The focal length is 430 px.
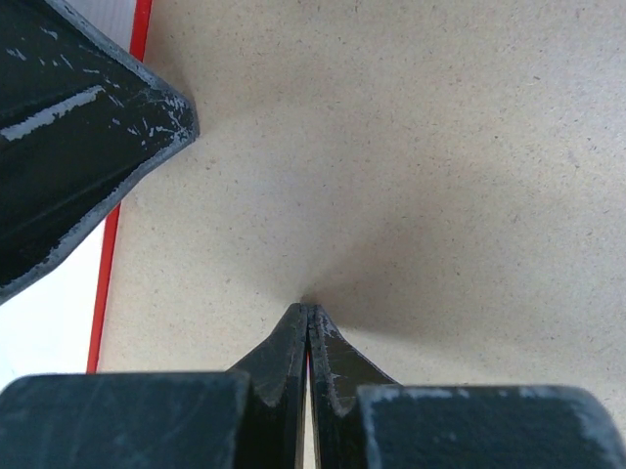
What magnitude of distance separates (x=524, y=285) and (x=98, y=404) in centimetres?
12.3

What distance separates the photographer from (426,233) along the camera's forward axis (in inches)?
5.04

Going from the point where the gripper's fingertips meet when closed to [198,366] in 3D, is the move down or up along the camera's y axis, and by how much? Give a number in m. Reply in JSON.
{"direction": "down", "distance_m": 0.028}

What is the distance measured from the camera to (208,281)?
159mm

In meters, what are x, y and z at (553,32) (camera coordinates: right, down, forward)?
(0.057, -0.048, 0.099)

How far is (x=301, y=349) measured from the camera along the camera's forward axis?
10.0 centimetres

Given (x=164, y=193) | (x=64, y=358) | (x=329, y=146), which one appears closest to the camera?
(x=329, y=146)

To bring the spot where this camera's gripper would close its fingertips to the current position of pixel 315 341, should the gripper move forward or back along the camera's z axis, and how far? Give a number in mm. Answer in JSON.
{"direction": "back", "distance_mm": 43}

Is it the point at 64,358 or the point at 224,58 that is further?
the point at 64,358

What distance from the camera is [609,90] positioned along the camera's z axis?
101mm

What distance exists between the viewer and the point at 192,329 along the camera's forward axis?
0.561ft

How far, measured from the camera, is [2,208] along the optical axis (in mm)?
79

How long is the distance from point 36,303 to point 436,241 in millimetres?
197

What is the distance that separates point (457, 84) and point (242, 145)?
0.212 ft

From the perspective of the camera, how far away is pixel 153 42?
12.7 cm

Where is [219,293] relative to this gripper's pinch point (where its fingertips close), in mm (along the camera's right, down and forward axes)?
(-34, -6, 11)

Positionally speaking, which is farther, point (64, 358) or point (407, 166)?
point (64, 358)

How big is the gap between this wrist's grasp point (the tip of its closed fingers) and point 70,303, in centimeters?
11.4

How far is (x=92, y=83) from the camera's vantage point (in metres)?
0.096

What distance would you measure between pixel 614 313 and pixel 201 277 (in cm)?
13.5

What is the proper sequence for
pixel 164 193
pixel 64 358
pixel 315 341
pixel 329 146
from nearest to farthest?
pixel 315 341 → pixel 329 146 → pixel 164 193 → pixel 64 358

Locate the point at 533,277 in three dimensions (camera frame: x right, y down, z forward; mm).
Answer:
(65, 13, 124)

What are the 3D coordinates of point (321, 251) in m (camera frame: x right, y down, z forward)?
(0.003, 0.006, 0.140)

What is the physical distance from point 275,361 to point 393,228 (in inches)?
2.34

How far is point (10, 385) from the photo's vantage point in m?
0.034

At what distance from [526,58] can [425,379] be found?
0.348 feet
